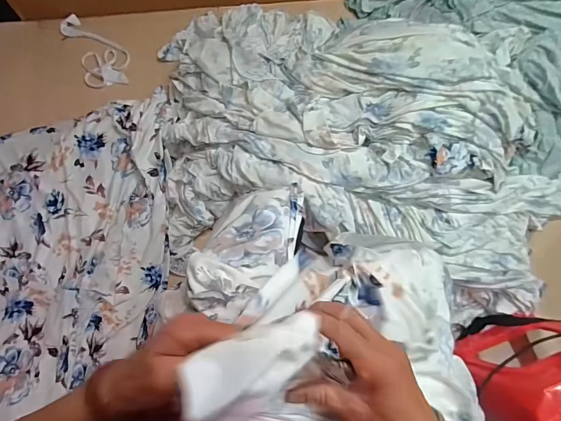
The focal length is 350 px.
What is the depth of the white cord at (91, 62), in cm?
97.3
